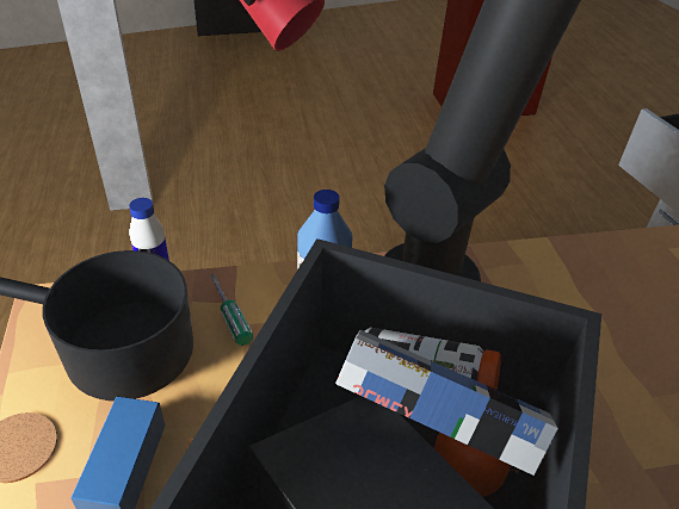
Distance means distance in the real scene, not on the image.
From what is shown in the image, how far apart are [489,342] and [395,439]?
0.178 metres

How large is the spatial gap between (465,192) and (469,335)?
0.526 feet

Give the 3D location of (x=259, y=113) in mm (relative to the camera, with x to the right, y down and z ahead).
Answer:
(-337, -592, 2615)

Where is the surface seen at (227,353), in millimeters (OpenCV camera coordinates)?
(-144, 127, 790)

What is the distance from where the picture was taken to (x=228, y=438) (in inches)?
21.67

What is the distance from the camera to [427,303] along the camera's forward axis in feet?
2.270

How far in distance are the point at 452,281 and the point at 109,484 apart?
0.404m

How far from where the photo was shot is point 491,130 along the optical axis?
0.671 meters

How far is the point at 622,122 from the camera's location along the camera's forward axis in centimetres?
265.4

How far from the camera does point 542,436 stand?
53.7 cm

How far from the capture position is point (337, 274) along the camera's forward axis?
712 mm

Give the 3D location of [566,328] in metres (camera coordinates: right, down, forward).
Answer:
(0.226, 0.075, 0.648)

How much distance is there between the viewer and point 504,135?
68.4 cm

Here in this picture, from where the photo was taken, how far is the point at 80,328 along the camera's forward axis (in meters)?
0.802

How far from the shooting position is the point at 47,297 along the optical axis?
2.353 ft
